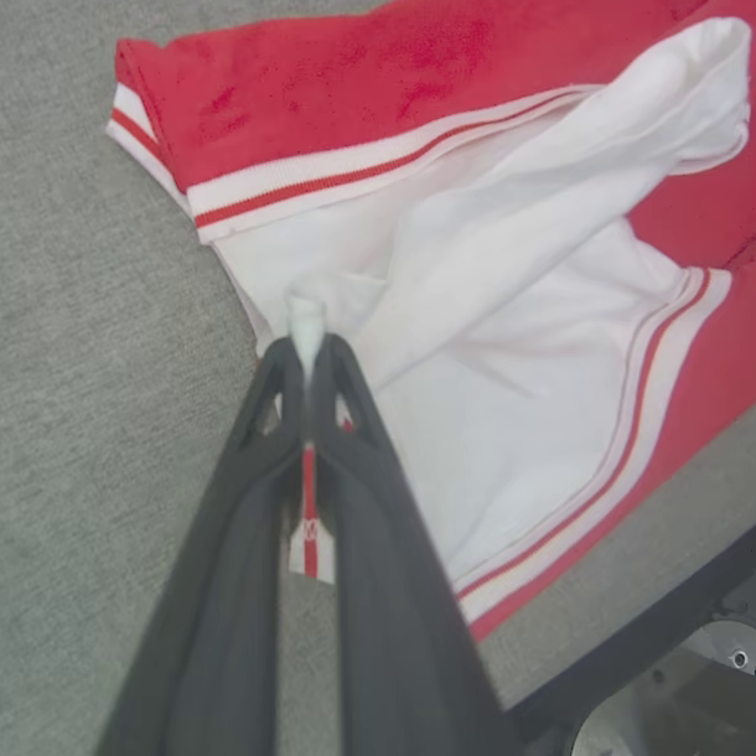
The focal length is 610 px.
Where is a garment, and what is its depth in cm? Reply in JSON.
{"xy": [596, 170], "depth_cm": 19.1}
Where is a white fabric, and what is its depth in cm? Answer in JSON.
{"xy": [497, 294], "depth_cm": 17.8}
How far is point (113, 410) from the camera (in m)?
0.177
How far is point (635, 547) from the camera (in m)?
0.209
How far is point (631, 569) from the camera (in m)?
0.208
